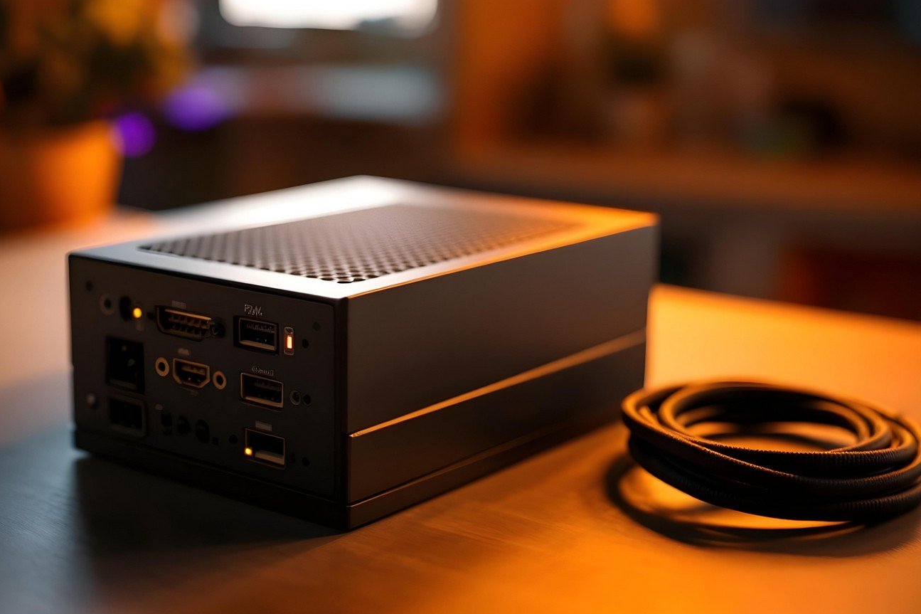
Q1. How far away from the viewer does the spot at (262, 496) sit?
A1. 69.9 cm.

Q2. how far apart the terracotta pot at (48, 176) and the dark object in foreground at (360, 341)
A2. 59.3 cm.

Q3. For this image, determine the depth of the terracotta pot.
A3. 120.7 cm.

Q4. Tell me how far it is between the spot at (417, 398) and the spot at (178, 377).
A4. 10.0 cm.

